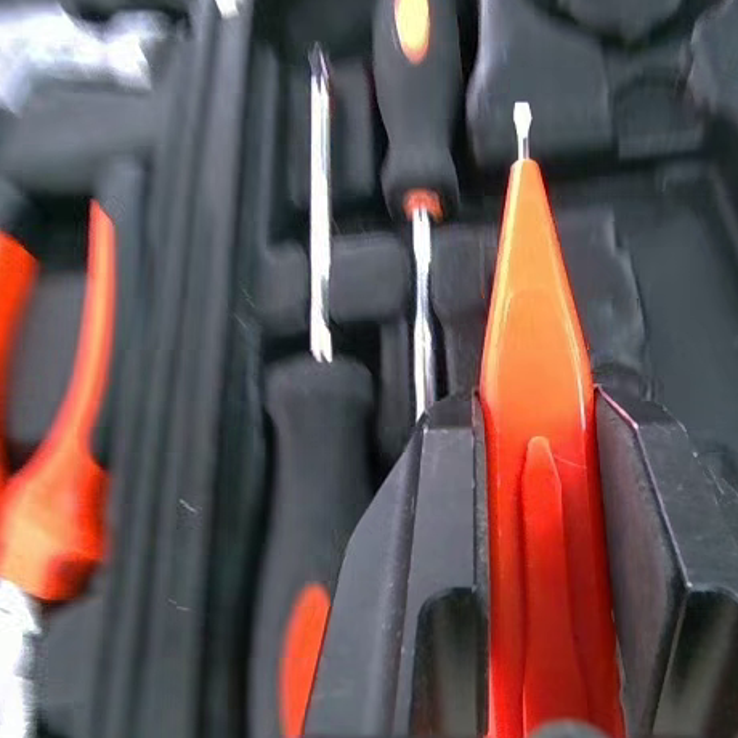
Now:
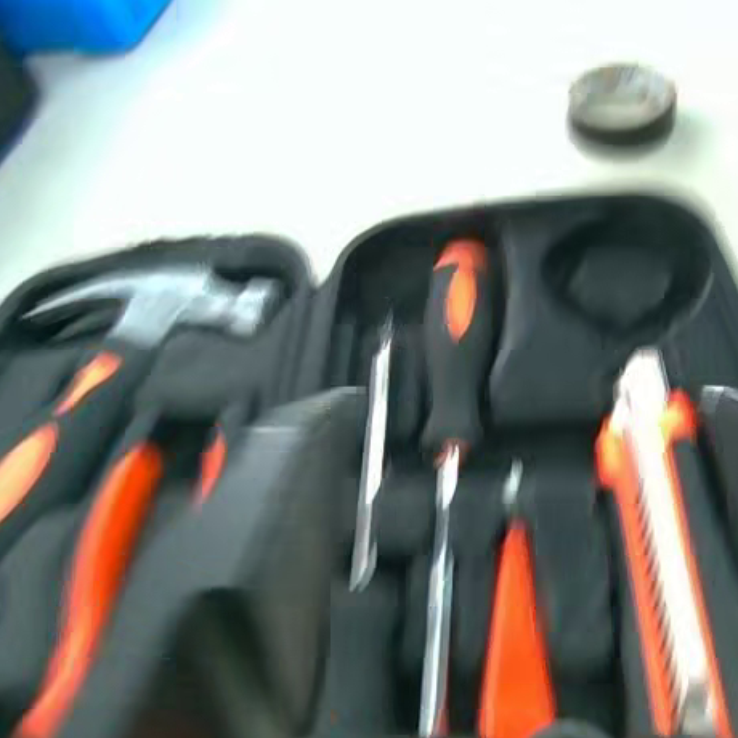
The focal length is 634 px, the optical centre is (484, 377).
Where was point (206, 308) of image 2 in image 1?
[75, 62]
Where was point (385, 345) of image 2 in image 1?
[320, 87]
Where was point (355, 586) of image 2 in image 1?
[310, 370]
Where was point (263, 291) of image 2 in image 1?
[149, 30]
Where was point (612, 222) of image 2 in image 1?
out of view
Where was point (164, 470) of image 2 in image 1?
[40, 261]
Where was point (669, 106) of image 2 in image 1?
out of view
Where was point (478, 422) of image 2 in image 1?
[454, 165]
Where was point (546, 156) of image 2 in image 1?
out of view
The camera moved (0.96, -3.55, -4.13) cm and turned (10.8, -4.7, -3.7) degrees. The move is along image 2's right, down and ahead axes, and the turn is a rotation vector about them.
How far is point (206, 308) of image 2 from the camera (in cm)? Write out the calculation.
Match in image 1: (75, 62)
Lens distortion: too large to triangulate
Depth by eye ≈ 24.4 cm
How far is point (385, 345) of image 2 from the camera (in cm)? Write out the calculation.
Match in image 1: (320, 87)
Lens distortion: small
Without the rotation = (320, 87) rotated by (-10.8, 4.7, 3.7) degrees = (397, 217)
Disparity in y = 217 - 345 = -128 px
Pixels from centre = 217 - 377 = -160 px
Depth = (focal length × move down - pixels from centre × move ahead) / disparity = (634 × (-3.55) - (-160) × (-4.13)) / (-128) = (-2250.7 - 660.8) / (-128) = -2911.5 / (-128) = 22.7 cm
